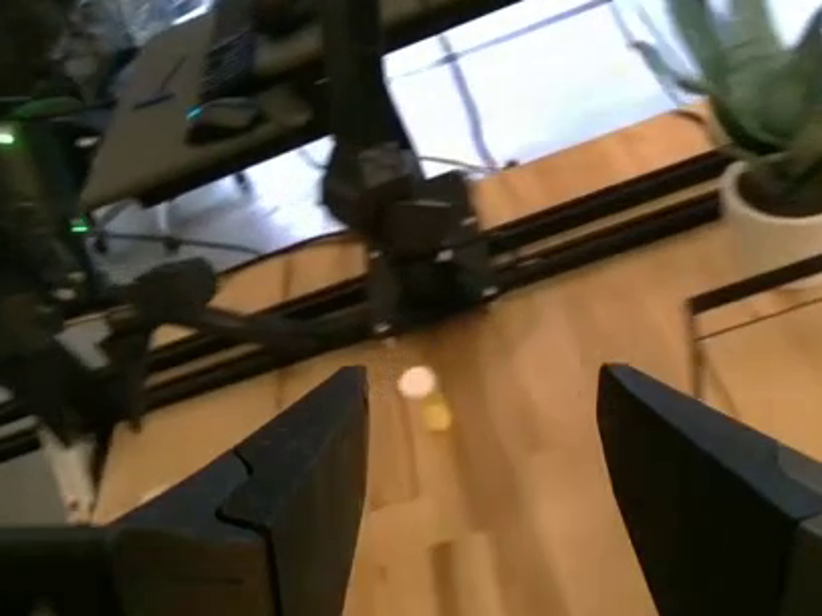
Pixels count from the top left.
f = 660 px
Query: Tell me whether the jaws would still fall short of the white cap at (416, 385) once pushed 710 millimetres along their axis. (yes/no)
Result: no
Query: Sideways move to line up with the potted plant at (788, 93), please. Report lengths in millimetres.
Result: right by 233 millimetres
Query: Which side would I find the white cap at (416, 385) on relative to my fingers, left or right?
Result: left
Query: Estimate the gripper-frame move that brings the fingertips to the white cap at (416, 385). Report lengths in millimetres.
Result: left by 25 millimetres, down by 199 millimetres, forward by 348 millimetres
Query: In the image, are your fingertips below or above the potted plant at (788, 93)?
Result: below
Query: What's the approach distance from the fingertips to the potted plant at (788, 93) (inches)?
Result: roughly 14.5 inches
